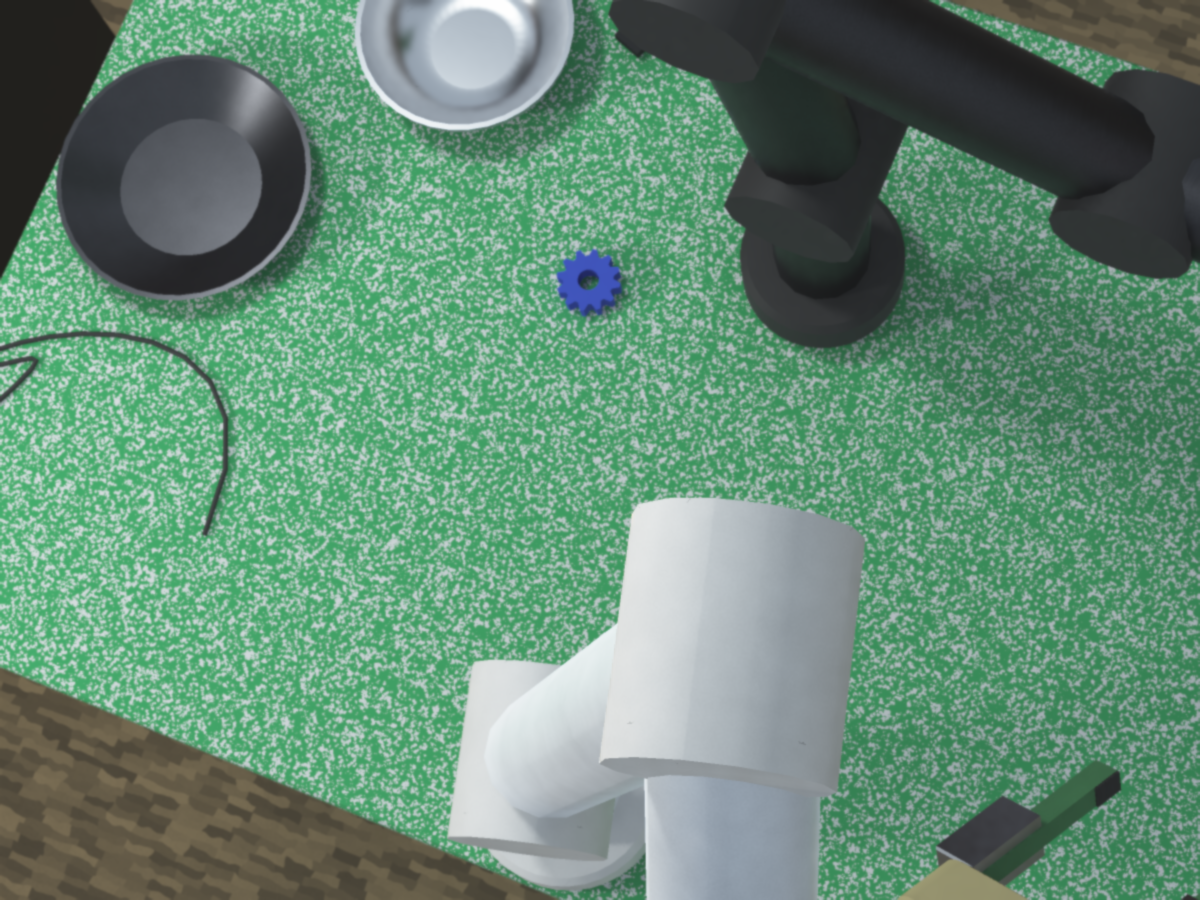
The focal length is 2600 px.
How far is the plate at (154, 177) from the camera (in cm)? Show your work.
Real size ≈ 15.0 cm
Endpoints: (57, 177), (310, 177)
Size in the image = 310 − 57 = 253 px
Depth = focal length × real size / size in the image = 2600 × 15.0 / 253 = 154.2 cm
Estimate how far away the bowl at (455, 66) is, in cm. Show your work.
Real size ≈ 11.7 cm
Endpoints: (361, 66), (563, 66)
Size in the image = 563 − 361 = 202 px
Depth = focal length × real size / size in the image = 2600 × 11.7 / 202 = 150.6 cm
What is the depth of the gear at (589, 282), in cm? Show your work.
Real size ≈ 3.2 cm
Endpoints: (561, 285), (617, 280)
Size in the image = √((617 − 561)² + (285 − 280)²) = 56 px
Depth = focal length × real size / size in the image = 2600 × 3.2 / 56 = 148.6 cm
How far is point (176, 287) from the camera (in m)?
1.50
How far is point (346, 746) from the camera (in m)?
1.44
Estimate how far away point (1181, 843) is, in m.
1.38
